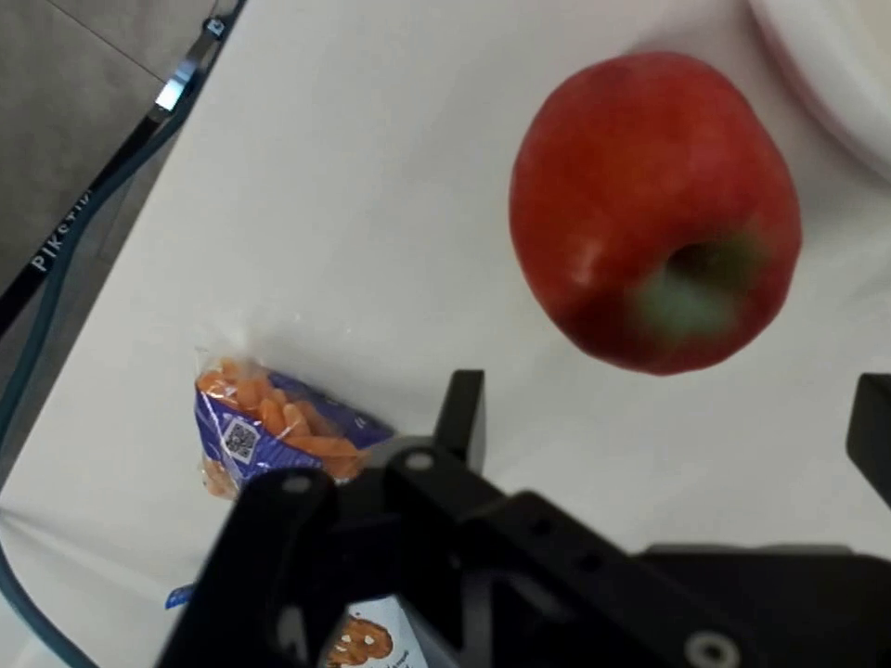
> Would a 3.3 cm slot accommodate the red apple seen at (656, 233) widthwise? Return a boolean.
false
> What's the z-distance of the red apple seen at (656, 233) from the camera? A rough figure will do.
It's 5 in away.
